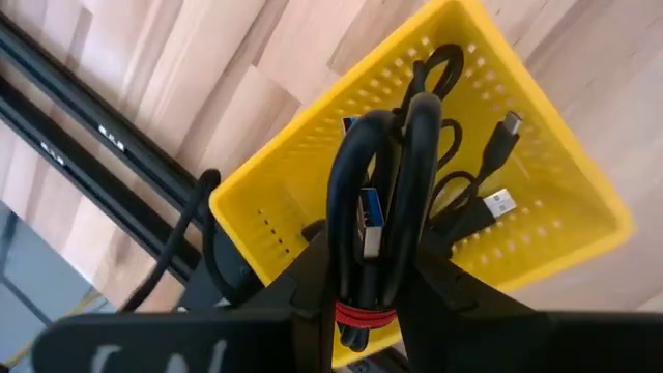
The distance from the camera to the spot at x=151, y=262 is 28.9 cm.
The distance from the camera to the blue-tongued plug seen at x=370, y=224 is 7.7 cm.
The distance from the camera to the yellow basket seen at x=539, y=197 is 17.0 cm.
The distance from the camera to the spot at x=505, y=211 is 18.2 cm.
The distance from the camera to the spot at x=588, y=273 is 19.5 cm.
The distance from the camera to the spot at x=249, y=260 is 17.6 cm.
